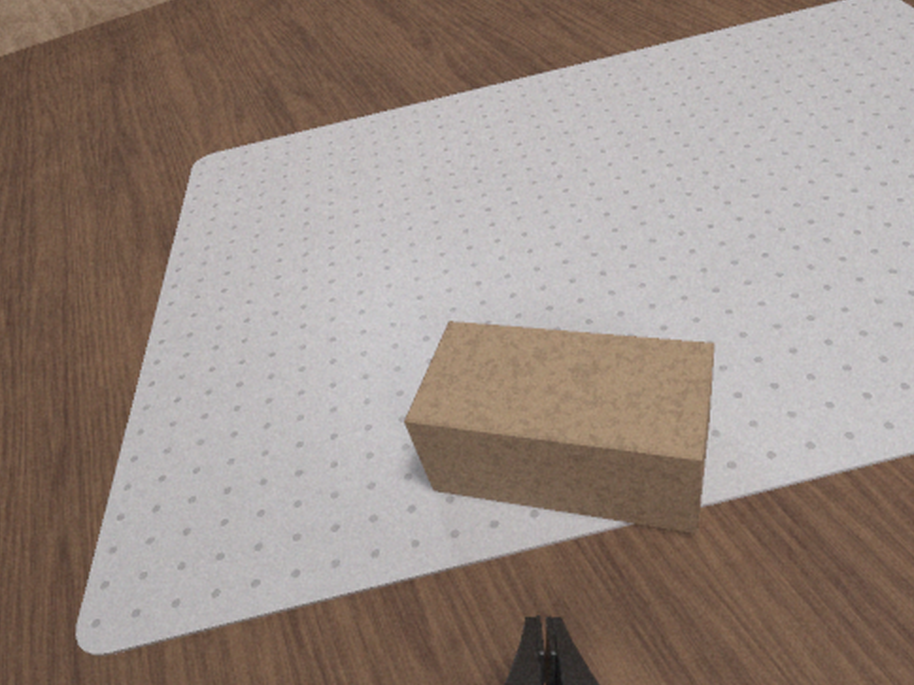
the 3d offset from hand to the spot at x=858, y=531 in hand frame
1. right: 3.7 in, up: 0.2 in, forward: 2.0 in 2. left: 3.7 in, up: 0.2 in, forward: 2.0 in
1.
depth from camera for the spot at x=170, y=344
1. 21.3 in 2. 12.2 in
2.
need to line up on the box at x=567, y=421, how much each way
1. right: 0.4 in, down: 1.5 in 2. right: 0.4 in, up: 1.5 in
2.
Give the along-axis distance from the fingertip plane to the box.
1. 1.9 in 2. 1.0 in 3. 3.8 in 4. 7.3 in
1.
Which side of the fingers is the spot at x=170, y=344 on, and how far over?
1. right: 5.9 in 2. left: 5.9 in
2.
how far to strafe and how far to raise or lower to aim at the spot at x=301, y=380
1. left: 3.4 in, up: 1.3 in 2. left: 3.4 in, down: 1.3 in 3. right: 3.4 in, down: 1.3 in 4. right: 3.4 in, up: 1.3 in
1.
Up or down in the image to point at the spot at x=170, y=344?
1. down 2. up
2.
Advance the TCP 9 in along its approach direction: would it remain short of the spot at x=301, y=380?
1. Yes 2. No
2.
